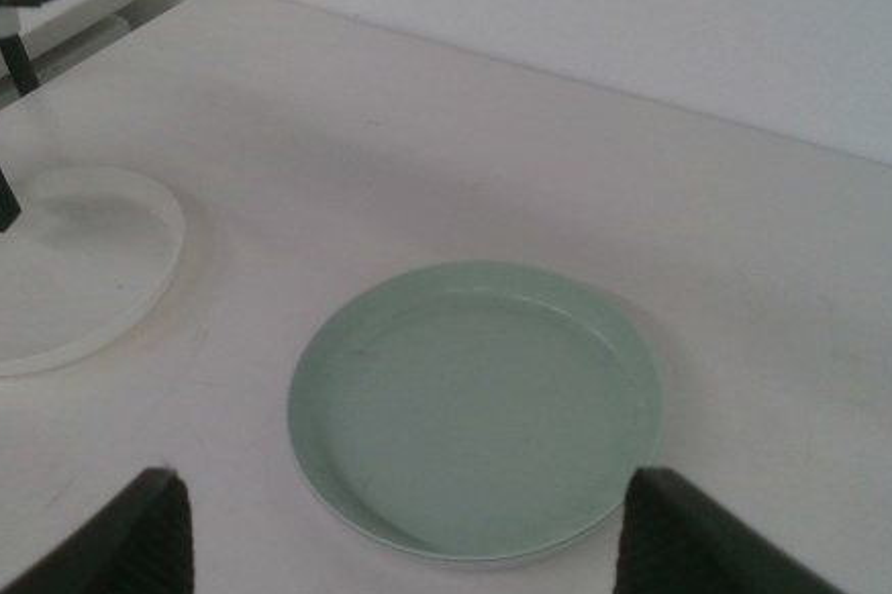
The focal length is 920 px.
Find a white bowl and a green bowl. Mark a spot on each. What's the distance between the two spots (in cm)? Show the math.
White bowl: pixel (41, 268), depth ~ 61.4 cm
Green bowl: pixel (472, 403), depth ~ 47.8 cm
Gap across the image ~ 27.9 cm
Depth gap = 61.4 - 47.8 = 13.6 cm
Total distance = sqrt(gap across the image**2 + depth gap**2) = sqrt(27.9**2 + 13.6**2) = 31.0 cm
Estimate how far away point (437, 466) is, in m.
0.454
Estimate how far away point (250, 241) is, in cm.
59.9
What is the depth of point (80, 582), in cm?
8.5
